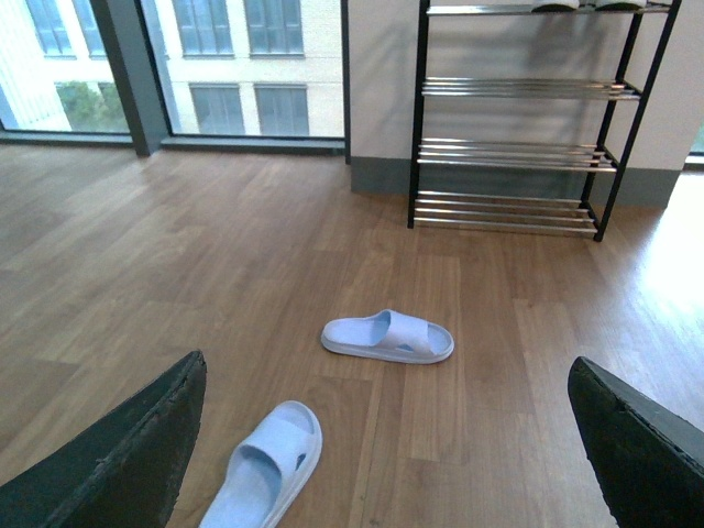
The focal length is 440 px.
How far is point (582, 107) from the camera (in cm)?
120.8
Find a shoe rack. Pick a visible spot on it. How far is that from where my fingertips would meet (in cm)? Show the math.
Where the fingertips would meet: at (386, 367), depth ≈ 10.0 cm
Shoe rack: at (431, 208), depth ≈ 133.3 cm
Forward = object depth - fingertip depth = 133.3 - 10.0 = 123.3 cm
Right of the fingertips ≈ 23.3 cm
Down from the fingertips ≈ -20.8 cm
Distance = √(forward² + right² + down²) = √(123.3² + 23.3² + (-20.8)²) = 127.2 cm
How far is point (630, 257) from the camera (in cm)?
109.5
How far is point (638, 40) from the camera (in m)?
1.08
